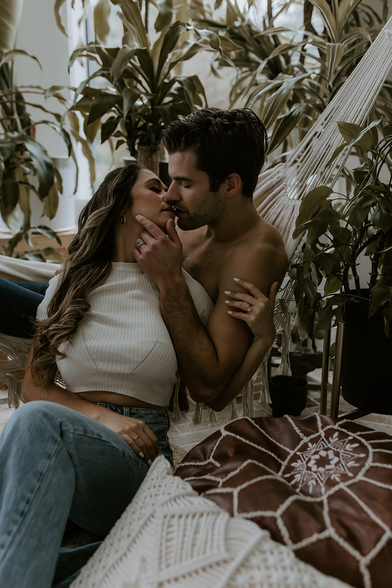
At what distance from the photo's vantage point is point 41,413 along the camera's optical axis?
892mm

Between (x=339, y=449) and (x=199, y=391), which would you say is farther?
(x=199, y=391)

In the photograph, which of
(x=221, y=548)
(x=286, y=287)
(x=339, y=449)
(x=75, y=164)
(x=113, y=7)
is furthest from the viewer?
(x=113, y=7)

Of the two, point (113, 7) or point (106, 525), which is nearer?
point (106, 525)

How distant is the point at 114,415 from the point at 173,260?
400 millimetres

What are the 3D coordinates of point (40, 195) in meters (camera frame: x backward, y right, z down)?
(-2.25, -0.68, -0.43)

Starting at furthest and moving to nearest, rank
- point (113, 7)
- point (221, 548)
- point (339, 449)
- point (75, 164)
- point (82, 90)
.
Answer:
point (113, 7) → point (75, 164) → point (82, 90) → point (339, 449) → point (221, 548)

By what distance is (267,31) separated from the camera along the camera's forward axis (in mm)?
2169

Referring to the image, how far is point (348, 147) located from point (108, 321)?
75 cm

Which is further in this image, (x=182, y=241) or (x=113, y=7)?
(x=113, y=7)

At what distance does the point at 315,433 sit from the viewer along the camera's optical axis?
102 cm

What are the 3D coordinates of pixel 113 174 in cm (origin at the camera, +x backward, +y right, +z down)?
(-134, -22, -31)

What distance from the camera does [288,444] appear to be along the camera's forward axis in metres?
1.02

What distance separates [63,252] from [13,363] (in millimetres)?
1893

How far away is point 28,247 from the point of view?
3172 millimetres

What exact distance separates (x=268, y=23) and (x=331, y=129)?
1096 millimetres

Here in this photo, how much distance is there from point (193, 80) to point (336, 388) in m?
1.31

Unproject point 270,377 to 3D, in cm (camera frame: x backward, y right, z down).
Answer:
(-221, 32, 36)

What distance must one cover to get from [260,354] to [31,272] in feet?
2.58

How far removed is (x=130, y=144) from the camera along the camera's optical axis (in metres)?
2.18

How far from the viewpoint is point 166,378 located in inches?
46.4

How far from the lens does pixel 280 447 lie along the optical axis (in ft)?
3.36

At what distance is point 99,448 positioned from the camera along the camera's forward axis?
0.93 meters
